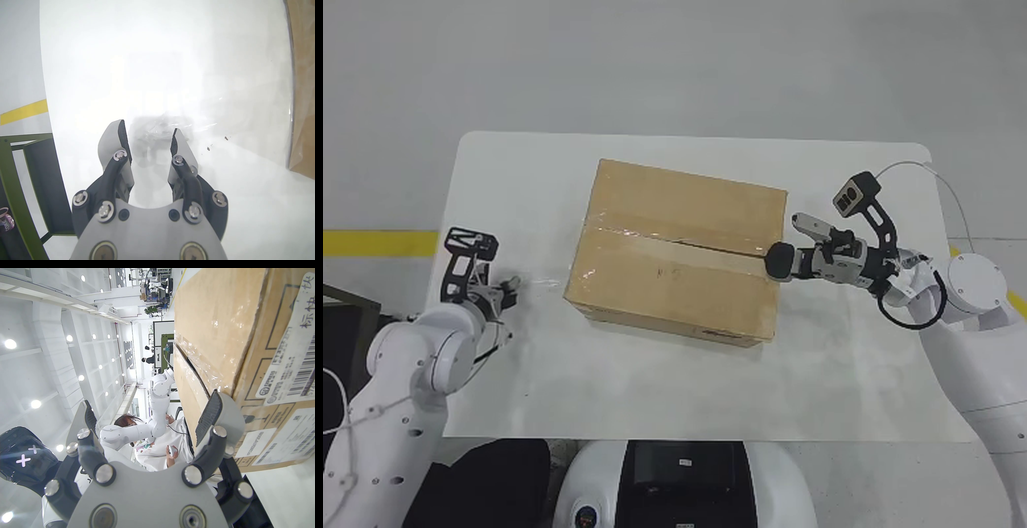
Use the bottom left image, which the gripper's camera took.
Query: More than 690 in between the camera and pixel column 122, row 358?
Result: nope
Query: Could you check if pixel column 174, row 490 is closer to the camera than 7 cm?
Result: yep
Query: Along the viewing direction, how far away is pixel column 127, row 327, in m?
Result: Looks like 7.332 m.
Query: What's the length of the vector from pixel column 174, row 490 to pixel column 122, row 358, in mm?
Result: Approximately 8227 mm.
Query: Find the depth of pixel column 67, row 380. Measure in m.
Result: It's roughly 4.389 m from the lens.
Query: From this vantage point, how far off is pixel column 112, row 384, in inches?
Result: Its depth is about 274.3 in.
